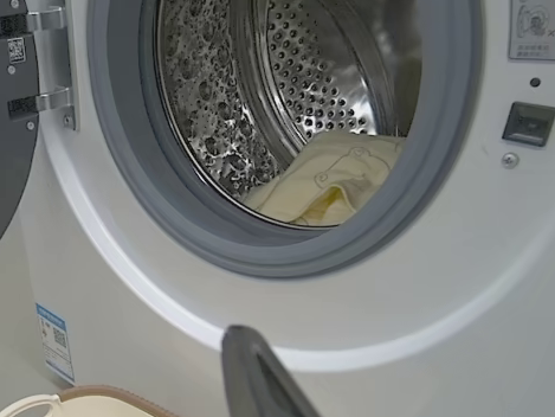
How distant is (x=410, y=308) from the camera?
1.461 feet

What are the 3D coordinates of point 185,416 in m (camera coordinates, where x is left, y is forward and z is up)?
(0.094, 0.612, -0.223)

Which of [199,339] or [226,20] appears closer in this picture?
[199,339]

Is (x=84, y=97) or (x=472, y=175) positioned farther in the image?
(x=84, y=97)

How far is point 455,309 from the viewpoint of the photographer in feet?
1.38

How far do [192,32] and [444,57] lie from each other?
13.64 inches

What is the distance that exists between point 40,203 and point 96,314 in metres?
0.14

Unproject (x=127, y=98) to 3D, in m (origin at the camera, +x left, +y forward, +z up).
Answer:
(0.140, 0.552, 0.104)

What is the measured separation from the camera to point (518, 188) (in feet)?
1.25

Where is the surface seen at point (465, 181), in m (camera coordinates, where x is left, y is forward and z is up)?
(-0.108, 0.400, 0.014)

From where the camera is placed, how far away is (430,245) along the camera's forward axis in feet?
1.39

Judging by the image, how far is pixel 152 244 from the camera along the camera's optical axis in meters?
0.58

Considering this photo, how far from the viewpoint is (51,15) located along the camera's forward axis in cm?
51.8

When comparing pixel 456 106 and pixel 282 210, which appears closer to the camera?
pixel 456 106

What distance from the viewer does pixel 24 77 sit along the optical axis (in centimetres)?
51.4

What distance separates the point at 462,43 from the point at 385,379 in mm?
231

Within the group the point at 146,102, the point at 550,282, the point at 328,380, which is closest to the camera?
the point at 550,282

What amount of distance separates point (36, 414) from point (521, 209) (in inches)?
20.60

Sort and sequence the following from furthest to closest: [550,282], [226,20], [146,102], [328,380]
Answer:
1. [226,20]
2. [146,102]
3. [328,380]
4. [550,282]

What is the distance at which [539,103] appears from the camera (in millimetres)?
365

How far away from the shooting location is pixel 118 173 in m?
0.57

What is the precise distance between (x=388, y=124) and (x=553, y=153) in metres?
0.41

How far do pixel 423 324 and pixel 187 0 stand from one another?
403 millimetres
